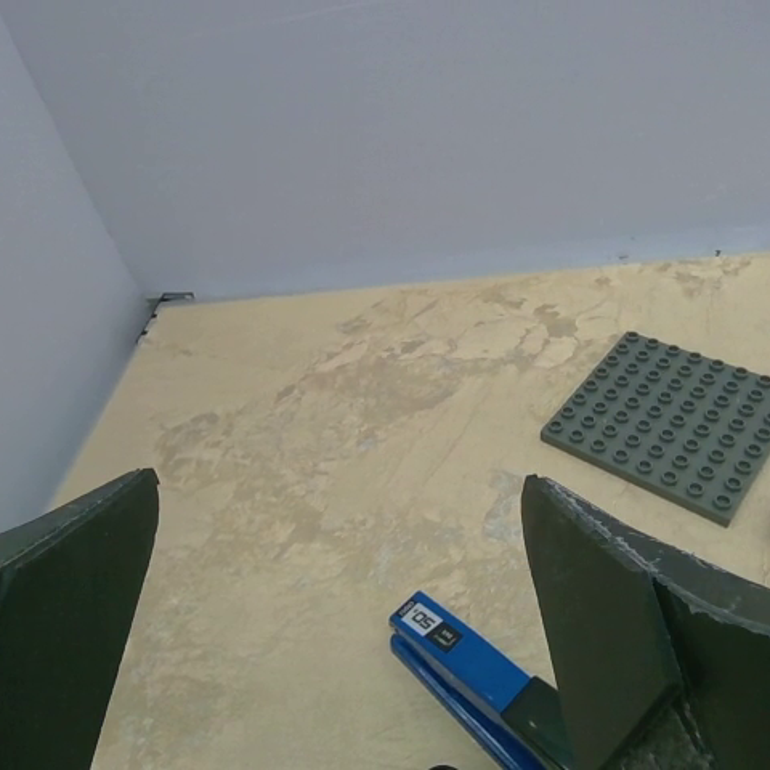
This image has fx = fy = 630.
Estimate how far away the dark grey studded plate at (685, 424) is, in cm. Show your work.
Physical span ≈ 12.4 cm
Opposite edges: (591, 376), (765, 458)
Apparent span = √((765 - 591)² + (458 - 376)²) = 192 px
Depth = focal length × physical span / apparent span = 630 × 12.4 / 192 = 40.7 cm
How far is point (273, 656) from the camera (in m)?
0.36
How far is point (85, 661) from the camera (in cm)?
11.0
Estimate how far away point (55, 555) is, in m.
0.10
